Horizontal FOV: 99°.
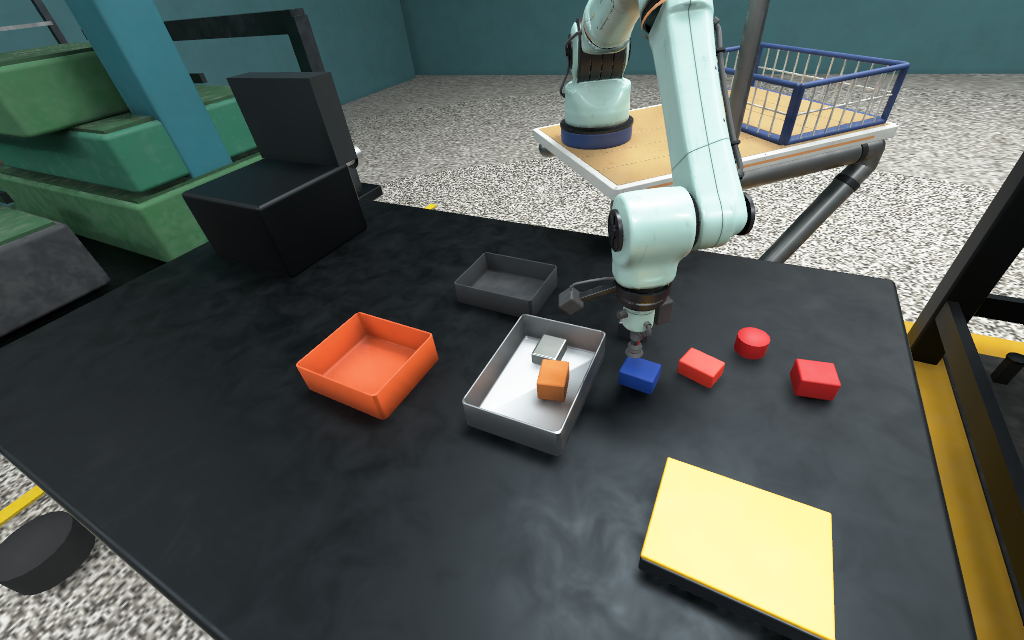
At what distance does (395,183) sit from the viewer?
11.948 feet

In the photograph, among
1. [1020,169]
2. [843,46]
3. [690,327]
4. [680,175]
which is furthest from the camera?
[843,46]

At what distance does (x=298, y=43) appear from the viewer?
5.169ft

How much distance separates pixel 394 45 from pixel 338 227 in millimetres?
7217

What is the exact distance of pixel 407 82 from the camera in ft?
23.330

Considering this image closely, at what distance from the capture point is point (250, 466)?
585mm

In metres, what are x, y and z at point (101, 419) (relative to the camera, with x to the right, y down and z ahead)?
(-0.639, 0.155, 0.679)

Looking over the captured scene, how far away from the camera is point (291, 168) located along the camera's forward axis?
101.4 cm

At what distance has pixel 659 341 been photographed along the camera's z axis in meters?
0.699

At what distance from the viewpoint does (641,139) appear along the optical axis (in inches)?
40.67

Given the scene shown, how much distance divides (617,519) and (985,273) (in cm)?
170.3

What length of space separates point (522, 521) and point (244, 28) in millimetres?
2039

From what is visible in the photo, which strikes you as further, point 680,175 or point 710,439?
point 710,439

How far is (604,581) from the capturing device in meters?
0.439

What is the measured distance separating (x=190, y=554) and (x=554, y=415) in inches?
18.10

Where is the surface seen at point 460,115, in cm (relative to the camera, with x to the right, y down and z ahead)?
(-61.1, -242.5, 516.9)

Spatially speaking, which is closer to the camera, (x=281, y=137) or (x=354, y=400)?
(x=354, y=400)

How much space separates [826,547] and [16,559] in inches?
74.81

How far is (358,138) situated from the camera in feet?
15.762

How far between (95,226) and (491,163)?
2767mm

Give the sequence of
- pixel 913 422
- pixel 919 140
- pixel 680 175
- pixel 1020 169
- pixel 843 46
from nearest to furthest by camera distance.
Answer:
pixel 680 175, pixel 913 422, pixel 1020 169, pixel 919 140, pixel 843 46

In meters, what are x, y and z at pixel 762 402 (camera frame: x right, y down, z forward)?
(0.339, 0.112, 0.590)

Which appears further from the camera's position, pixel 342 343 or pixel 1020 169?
pixel 1020 169
